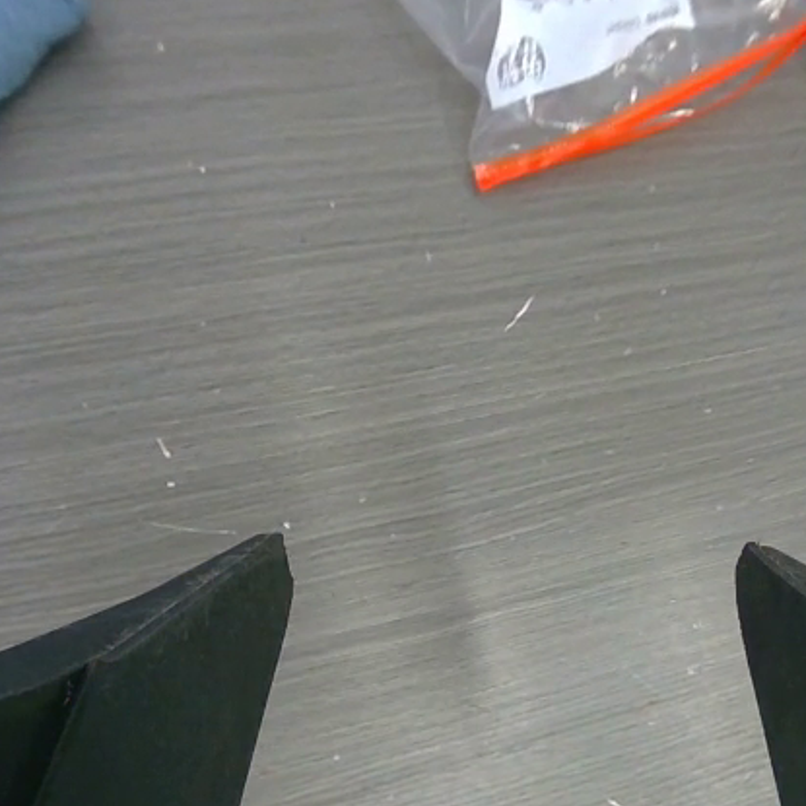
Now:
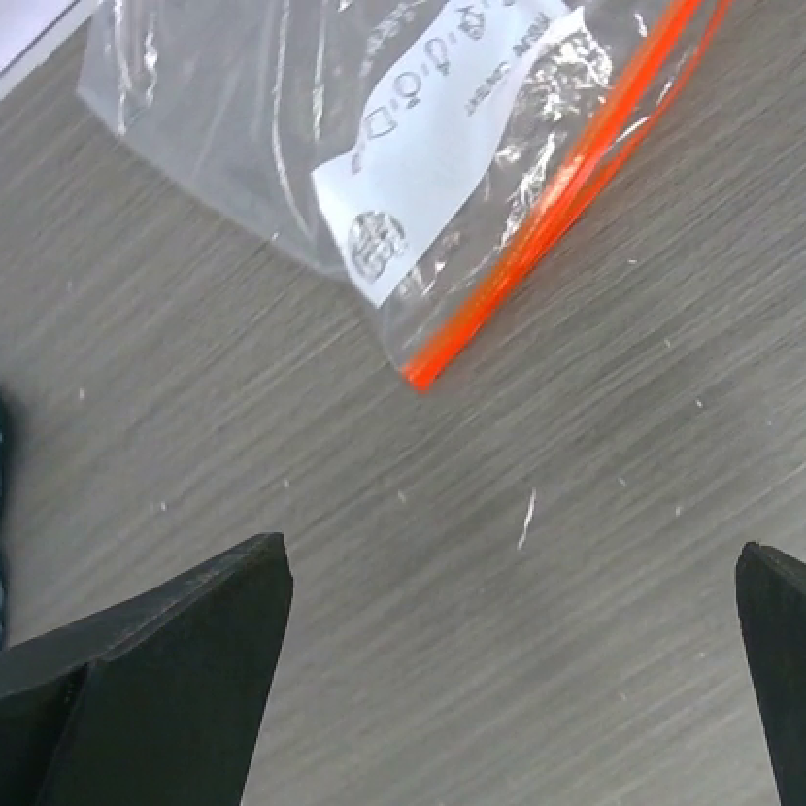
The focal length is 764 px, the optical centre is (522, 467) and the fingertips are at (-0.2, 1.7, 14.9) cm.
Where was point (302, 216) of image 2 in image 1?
[470, 17]
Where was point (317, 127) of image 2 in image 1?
out of view
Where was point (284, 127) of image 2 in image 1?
out of view
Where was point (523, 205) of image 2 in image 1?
[609, 110]
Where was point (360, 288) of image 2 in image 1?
[488, 88]
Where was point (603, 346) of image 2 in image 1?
[614, 228]
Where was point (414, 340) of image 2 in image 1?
[500, 151]
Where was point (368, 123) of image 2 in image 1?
out of view
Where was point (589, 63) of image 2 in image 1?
[684, 53]
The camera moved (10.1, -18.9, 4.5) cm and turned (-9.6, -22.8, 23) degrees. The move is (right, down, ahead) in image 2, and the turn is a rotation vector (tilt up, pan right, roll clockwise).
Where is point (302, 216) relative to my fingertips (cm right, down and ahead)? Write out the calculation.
Same point in image 1: (470, 17)
Lens distortion: small
With the camera's turn undone = (470, 17) rotated by (9.6, 22.8, -23) degrees = (559, -174)
Disparity in y = -174 - 216 = -390 px
Pixels from centre = -174 - 467 = -641 px
Depth = (focal length * move down - pixels from centre * move ahead) / disparity = (764 * (-18.9) - (-641) * 4.5) / (-390) = (-14439.6 - (-2884.5)) / (-390) = -11555.1 / (-390) = 29.6 cm
Right of the camera ~ -8.6 cm
Down from the camera ~ -9.8 cm
Offset = (right, down, depth) - fingertips = (-8.6, -9.8, 29.6) - (-0.2, 1.7, 14.9) = (-8.4, -11.5, 14.7) cm
Would closing now pinch that exact spot? no
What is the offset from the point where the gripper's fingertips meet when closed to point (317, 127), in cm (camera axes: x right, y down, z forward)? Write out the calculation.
Same point in image 1: out of view, so can't triangulate
Estimated depth ~ 28.6 cm
Right of the camera ~ -7.8 cm
Down from the camera ~ -12.9 cm
Offset = (right, down, depth) - fingertips = (-7.8, -12.9, 28.6) - (-0.2, 1.7, 14.9) = (-7.6, -14.6, 13.7) cm
Would closing now pinch that exact spot? no
